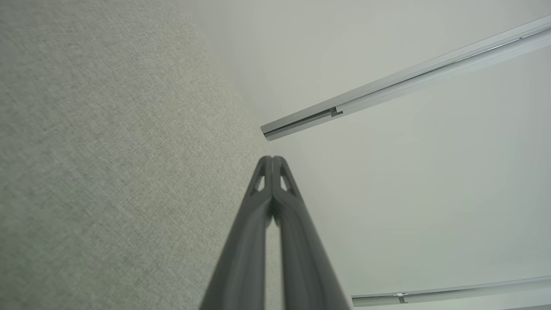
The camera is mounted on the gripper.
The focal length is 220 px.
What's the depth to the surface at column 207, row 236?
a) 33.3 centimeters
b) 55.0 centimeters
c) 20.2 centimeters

c

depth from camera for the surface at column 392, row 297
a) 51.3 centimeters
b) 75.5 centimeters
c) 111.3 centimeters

c

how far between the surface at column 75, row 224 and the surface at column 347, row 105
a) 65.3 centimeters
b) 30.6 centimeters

a

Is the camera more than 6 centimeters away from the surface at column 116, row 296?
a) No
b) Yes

b

